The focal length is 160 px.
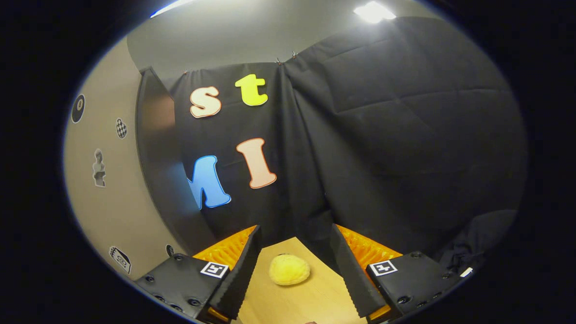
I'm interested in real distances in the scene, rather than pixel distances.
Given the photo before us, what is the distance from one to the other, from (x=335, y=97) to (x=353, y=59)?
0.272 m

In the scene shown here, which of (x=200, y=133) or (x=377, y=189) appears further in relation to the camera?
(x=200, y=133)

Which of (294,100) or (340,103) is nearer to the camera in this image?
(340,103)

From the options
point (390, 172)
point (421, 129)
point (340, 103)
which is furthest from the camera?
point (340, 103)

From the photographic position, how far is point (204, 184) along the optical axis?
0.701 m

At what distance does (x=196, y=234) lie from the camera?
0.394 meters

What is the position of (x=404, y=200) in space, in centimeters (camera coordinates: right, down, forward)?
(50.2, 18.7, 51.5)

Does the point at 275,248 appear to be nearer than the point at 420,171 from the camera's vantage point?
No

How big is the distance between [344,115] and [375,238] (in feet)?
2.343

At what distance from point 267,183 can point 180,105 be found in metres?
0.716

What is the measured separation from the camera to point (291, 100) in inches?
34.25

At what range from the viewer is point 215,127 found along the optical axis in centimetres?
74.8

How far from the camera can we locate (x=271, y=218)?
2.727 feet

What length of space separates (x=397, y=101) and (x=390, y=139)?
0.635 ft

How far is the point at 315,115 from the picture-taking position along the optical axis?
774 millimetres

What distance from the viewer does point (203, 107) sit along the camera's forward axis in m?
0.721

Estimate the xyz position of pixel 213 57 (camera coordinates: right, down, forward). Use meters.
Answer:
(-0.537, -0.831, 0.758)

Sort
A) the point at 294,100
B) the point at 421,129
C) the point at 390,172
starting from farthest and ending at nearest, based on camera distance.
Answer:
the point at 294,100 → the point at 390,172 → the point at 421,129

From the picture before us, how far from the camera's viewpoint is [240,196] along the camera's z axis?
77.8cm

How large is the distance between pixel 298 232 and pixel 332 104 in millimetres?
869

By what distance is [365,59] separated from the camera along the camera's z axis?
53.3cm

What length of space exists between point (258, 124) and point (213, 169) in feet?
1.208

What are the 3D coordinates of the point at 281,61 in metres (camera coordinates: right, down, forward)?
(-0.056, -0.864, 0.942)
